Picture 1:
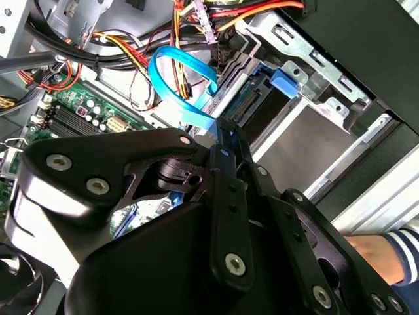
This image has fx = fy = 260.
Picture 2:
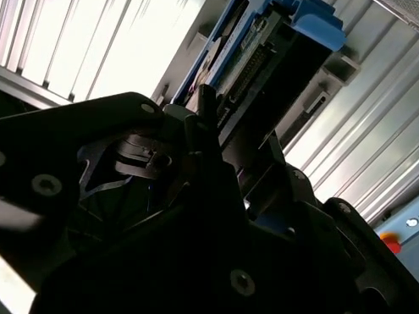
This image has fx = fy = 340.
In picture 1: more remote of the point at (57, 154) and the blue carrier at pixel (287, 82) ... the blue carrier at pixel (287, 82)
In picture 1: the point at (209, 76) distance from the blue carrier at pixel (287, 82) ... 69 millimetres
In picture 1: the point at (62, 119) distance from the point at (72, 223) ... 269 millimetres
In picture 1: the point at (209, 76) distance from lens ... 195 millimetres
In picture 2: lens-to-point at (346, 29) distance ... 419 millimetres
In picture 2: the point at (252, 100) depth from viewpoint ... 128 millimetres
